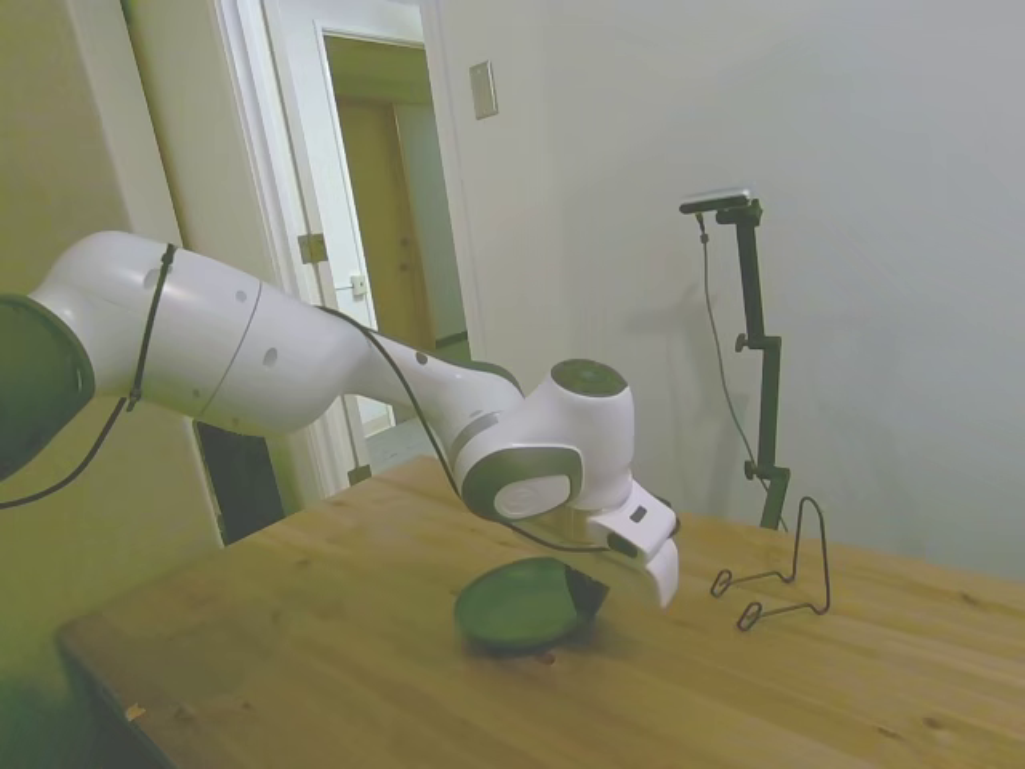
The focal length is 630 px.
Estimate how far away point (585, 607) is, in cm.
74.5
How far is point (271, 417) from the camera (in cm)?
43.5
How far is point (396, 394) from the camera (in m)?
0.60
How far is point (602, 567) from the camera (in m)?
0.67
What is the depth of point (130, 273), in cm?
38.2
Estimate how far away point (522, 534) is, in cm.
73.1
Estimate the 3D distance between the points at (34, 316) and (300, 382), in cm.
15.0
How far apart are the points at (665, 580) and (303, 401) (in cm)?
39.0
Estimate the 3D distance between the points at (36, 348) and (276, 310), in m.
0.14
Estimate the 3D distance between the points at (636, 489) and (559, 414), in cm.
15.1
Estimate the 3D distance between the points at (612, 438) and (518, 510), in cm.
10.6
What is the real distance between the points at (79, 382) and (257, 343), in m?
0.10
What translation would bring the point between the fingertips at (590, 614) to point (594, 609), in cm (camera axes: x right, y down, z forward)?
0.2, -1.7, -3.1
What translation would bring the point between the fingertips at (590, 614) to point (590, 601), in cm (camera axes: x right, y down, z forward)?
-0.4, -2.7, -3.3
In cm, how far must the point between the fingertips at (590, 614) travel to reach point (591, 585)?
7.2
